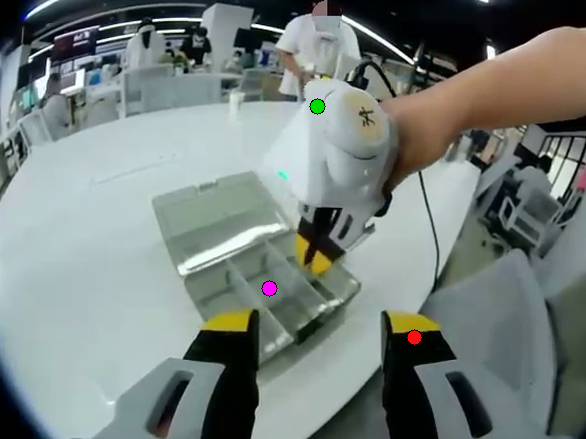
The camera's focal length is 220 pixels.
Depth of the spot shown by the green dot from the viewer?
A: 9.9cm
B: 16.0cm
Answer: A
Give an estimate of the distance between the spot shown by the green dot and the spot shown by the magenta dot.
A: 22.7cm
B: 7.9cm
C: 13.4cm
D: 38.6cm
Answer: A
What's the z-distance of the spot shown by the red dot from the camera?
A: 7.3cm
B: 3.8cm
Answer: A
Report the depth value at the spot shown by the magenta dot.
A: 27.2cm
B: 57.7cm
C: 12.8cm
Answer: A
